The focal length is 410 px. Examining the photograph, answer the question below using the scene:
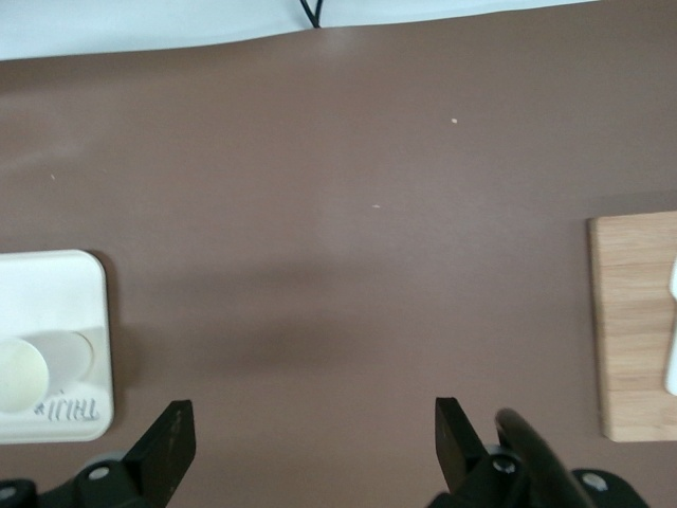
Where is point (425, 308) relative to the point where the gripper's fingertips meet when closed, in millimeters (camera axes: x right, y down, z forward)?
(105, -1, 290)

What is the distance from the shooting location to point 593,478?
95 mm

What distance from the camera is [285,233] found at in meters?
0.463

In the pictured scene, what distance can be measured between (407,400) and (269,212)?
0.262 m

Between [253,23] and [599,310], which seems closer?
[599,310]

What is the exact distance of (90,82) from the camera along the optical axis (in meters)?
0.476

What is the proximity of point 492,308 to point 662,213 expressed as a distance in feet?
0.651

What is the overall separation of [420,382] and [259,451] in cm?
20.1

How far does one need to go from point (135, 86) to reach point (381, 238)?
13.20 inches

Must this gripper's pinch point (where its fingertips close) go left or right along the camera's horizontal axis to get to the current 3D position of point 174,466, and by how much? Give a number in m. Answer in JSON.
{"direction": "left", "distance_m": 0.043}

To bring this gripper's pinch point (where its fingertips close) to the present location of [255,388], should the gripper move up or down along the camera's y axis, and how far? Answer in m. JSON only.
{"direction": "down", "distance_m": 0.093}

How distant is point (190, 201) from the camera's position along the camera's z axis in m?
0.470

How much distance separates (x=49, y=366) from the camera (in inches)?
15.74

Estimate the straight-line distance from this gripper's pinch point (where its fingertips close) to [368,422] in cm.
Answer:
32.5

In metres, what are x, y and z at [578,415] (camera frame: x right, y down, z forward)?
(0.259, 0.175, 0.444)

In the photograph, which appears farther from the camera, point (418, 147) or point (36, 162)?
point (36, 162)

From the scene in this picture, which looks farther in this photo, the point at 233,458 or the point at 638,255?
the point at 233,458

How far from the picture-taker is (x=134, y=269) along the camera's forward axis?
47.5 cm

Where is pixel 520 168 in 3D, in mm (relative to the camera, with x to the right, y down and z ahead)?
(196, -95, 445)

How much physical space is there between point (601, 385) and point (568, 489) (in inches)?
16.71

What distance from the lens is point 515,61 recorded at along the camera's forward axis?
1.455ft

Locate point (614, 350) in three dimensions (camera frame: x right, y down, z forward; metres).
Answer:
(0.287, 0.100, 0.427)

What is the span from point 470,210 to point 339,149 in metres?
0.160

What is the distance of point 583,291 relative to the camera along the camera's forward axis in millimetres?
442

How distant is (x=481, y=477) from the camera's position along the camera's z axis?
9.9 cm
